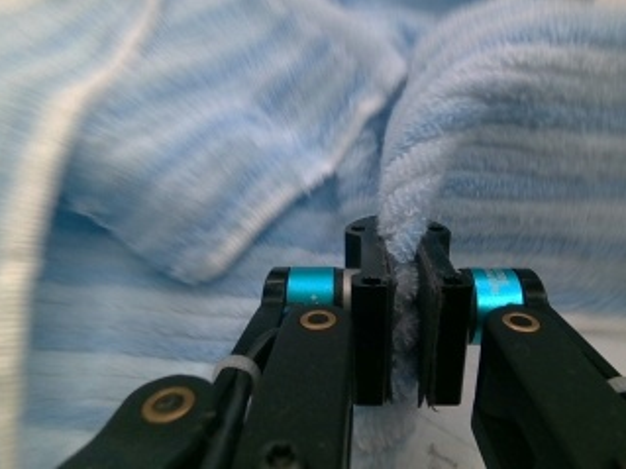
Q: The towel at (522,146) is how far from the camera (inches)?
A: 4.4
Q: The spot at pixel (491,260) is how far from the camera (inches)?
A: 5.2
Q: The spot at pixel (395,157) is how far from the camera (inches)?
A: 4.1
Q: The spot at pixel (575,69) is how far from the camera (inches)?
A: 3.7
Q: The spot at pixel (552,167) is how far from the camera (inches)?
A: 4.6
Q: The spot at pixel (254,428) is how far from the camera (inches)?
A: 1.9
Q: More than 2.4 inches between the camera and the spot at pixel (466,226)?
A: Yes
